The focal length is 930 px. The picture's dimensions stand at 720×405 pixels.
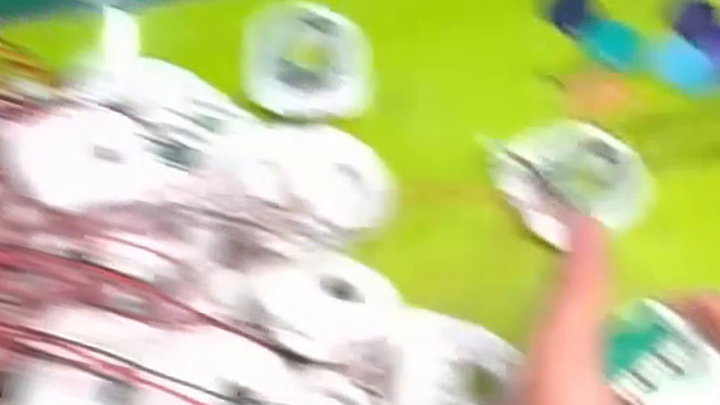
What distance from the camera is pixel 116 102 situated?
0.362 meters

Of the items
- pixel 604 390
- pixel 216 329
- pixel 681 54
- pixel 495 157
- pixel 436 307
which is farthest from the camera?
pixel 681 54

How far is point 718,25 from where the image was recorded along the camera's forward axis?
1.467 ft

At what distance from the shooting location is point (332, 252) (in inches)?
14.11

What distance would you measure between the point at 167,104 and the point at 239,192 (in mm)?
56

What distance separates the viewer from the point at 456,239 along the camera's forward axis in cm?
37.3

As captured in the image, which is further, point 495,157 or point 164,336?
point 495,157

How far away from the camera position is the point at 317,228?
35.6cm

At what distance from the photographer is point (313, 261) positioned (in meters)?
0.354

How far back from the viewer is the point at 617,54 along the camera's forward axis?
17.24 inches

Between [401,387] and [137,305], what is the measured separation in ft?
0.328

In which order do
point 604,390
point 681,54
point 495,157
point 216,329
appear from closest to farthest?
1. point 604,390
2. point 216,329
3. point 495,157
4. point 681,54

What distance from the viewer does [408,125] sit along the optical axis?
1.328ft

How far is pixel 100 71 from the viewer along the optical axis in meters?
0.379

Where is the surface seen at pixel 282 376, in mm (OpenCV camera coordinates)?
(-27, 61, 328)

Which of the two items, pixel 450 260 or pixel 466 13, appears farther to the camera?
pixel 466 13

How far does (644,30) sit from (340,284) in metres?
0.205

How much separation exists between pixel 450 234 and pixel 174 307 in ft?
0.382

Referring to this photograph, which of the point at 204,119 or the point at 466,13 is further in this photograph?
the point at 466,13

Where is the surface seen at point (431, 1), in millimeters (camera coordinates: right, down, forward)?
(34, -97, 447)

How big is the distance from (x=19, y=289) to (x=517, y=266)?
0.608 ft

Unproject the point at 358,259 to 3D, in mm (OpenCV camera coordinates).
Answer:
(-1, 22, 361)

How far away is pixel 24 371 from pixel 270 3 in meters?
0.207
